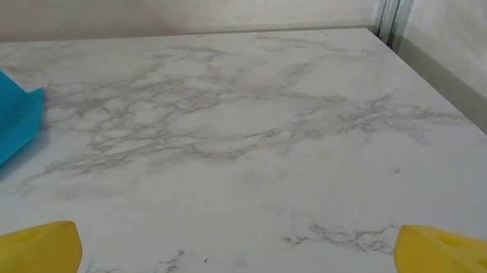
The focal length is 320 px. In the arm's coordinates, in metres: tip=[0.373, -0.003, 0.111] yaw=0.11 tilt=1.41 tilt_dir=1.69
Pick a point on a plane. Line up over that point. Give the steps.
Plane: pixel (0, 122)
Spot straight below the gripper: below the image
Gap right in the image ≈ -0.224 m
Gap up in the image ≈ 0.182 m
Image right, in the arm's axes = (cos(yaw), sin(yaw)) = (cos(0.11), sin(0.11)) = (0.994, 0.110)
Image up, in the arm's axes = (-sin(yaw), cos(yaw)) = (-0.110, 0.994)
Move = gap right · image right + gap up · image up = -0.224 · (0.994, 0.110) + 0.182 · (-0.110, 0.994) = (-0.243, 0.156) m
Goal = tip + move = (0.373, -0.003) + (-0.243, 0.156) = (0.130, 0.153) m
Distance to move = √((-0.243)² + 0.156²) = 0.289 m
Lined up already (within 0.02 m)? 0.289 ≥ 0.02, so no
